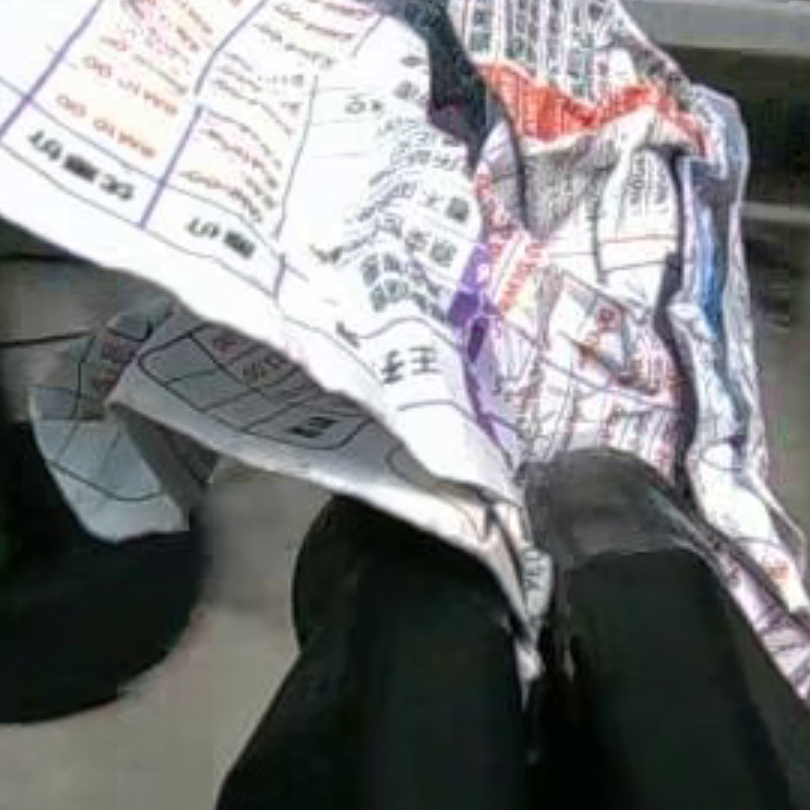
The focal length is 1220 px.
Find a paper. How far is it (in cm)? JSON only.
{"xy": [427, 202], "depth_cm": 9.9}
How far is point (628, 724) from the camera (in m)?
0.06
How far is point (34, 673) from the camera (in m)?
0.91
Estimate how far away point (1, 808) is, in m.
0.85
